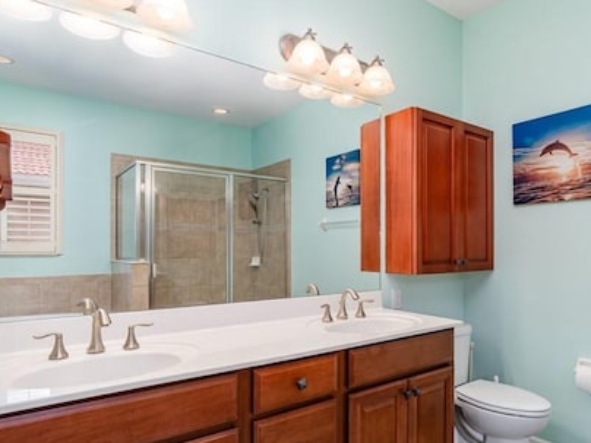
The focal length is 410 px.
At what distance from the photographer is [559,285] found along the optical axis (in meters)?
2.19

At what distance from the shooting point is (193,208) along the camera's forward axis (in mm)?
1797

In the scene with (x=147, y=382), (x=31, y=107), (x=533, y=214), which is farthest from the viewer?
(x=533, y=214)

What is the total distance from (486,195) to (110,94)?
6.93 ft

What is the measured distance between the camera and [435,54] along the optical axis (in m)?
2.63

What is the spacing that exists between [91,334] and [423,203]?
63.2 inches

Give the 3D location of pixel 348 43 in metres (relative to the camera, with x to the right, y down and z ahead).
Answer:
(0.30, -0.96, 2.26)

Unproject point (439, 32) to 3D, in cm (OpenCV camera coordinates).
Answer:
(96, -124, 268)

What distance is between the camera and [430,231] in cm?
217

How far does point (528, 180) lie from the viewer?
234cm

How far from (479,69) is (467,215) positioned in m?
1.06

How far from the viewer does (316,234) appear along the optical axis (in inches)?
84.1

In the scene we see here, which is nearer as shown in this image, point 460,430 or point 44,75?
point 44,75

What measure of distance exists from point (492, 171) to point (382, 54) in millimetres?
1015

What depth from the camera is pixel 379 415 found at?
153 cm

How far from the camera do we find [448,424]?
1763mm

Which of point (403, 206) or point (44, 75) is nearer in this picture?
point (44, 75)

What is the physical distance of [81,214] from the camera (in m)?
1.57

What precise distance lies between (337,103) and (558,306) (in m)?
1.71

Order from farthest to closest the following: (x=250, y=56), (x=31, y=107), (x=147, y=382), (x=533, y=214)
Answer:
1. (x=533, y=214)
2. (x=250, y=56)
3. (x=31, y=107)
4. (x=147, y=382)

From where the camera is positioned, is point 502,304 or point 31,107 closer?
point 31,107

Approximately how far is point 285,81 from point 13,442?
171cm

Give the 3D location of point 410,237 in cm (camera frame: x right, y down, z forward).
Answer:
(62, 9, 213)
